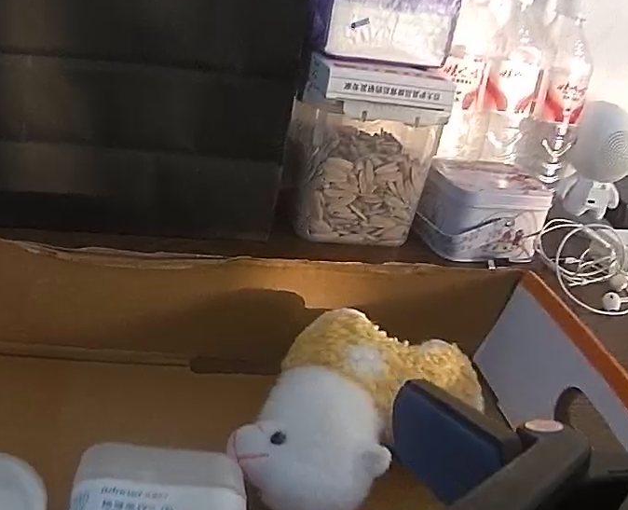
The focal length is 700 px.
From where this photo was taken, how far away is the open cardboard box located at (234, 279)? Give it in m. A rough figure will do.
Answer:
It's roughly 0.36 meters from the lens.
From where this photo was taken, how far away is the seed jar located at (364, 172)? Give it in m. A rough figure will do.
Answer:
It's roughly 0.53 meters from the lens.
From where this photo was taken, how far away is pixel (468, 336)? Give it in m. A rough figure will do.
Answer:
It's roughly 0.42 meters from the lens.
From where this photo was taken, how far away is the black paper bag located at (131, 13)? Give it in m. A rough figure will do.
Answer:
It's roughly 0.44 meters from the lens.
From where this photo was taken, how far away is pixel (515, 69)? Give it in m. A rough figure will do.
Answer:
It's roughly 0.62 meters from the lens.
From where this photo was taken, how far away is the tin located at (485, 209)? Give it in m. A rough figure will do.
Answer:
It's roughly 0.56 meters from the lens.
